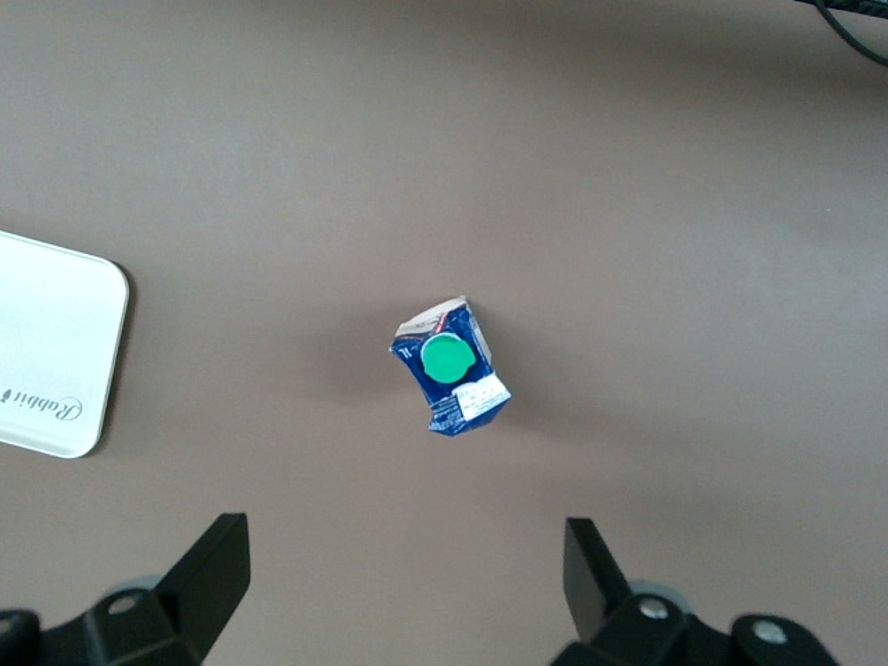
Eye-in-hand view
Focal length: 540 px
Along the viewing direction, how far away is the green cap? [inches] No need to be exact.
14 in

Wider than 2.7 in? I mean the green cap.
No

